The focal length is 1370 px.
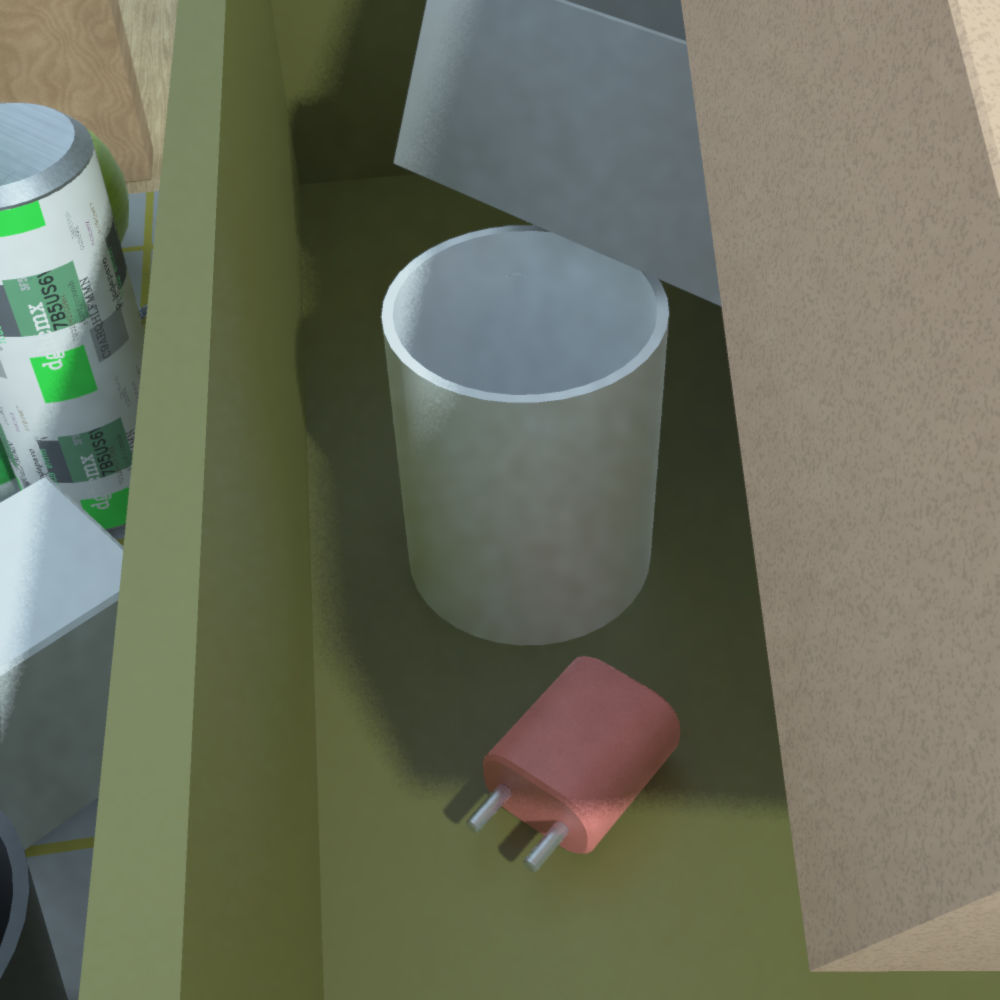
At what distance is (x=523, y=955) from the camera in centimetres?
34.8

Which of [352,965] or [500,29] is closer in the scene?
[352,965]

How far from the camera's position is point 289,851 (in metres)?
0.301

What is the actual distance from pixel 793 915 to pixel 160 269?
22.5 cm

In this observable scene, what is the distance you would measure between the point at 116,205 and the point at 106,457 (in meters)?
0.141

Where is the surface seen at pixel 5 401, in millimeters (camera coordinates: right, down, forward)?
(-150, -30, 416)

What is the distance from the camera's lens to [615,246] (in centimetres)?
37.7

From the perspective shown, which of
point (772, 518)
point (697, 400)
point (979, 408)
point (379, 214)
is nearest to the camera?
point (979, 408)

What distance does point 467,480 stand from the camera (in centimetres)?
37.2

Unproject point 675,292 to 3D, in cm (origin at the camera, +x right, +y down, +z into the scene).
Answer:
(6.9, -8.2, 53.8)

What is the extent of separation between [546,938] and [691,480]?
6.83 inches

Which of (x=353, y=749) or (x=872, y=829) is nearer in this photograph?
(x=872, y=829)

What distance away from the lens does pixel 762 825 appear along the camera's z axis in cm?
37.2

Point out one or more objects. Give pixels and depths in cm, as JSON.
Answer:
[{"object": "can", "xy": [65, 316], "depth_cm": 39.5}, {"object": "charger", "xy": [578, 758], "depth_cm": 35.9}]

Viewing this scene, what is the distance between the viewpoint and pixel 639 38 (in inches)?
14.11

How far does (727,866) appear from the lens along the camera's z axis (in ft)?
1.194

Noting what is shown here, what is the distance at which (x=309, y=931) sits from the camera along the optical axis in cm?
32.4

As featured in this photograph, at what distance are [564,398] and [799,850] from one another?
0.539 ft
